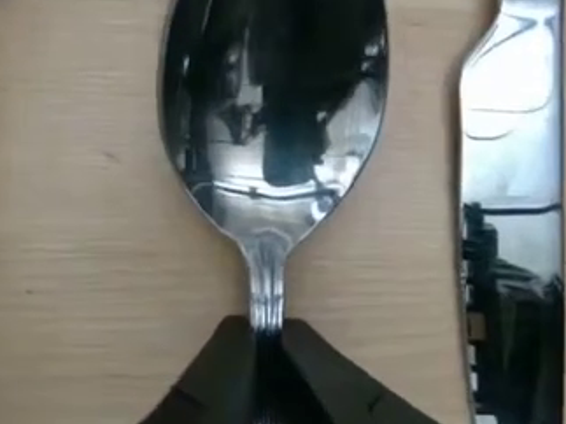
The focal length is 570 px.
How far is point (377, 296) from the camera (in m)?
0.106
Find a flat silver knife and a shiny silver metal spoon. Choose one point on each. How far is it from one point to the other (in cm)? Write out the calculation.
Flat silver knife: at (512, 193), depth ≈ 10.5 cm
Shiny silver metal spoon: at (270, 90), depth ≈ 9.5 cm
Offset across the image ≈ 4.9 cm
Depth offset = 10.5 - 9.5 = 1.0 cm
Total distance = √(offset across the image² + depth offset²) = √(4.9² + 1.0²) = 5.0 cm
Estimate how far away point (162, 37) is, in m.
0.098
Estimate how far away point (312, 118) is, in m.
0.095
